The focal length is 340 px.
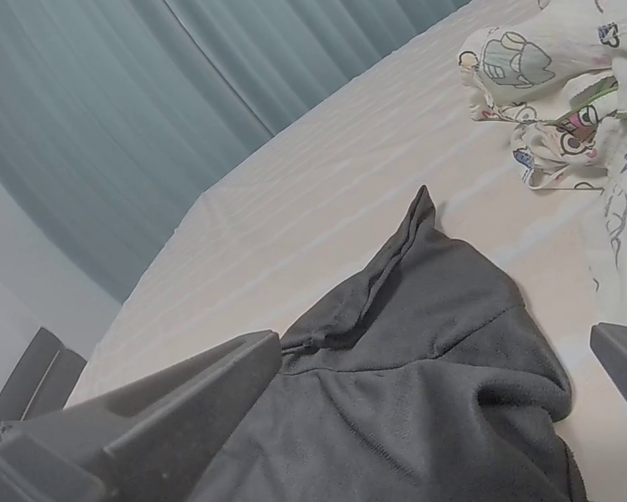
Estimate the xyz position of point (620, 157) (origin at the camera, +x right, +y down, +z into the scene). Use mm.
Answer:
(139, -37, 109)

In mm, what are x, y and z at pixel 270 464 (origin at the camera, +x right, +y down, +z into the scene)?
(-32, 128, 204)

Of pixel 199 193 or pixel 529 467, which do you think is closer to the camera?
pixel 529 467

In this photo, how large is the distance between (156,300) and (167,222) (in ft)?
4.419

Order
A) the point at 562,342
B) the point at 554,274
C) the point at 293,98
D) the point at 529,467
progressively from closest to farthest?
the point at 529,467
the point at 562,342
the point at 554,274
the point at 293,98

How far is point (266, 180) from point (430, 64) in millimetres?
433

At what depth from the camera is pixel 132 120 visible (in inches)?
62.38

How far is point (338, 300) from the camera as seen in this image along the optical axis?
24.7cm

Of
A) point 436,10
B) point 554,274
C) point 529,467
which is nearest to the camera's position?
point 529,467

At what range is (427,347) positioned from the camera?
0.175m

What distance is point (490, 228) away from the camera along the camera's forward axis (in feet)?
0.667

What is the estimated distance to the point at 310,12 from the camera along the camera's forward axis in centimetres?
118.3

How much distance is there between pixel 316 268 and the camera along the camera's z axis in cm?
33.7

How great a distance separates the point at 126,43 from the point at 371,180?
158.7 centimetres

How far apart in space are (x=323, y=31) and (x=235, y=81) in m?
0.445

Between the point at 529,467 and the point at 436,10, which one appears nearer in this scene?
the point at 529,467

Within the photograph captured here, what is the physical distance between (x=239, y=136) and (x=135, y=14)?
737mm

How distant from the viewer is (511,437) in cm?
11.2

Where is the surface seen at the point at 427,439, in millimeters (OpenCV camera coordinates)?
(42, 81, 133)

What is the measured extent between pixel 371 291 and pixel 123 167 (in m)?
1.907

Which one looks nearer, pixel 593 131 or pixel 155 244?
pixel 593 131

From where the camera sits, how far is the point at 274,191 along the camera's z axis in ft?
2.104

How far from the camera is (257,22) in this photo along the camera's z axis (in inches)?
48.55
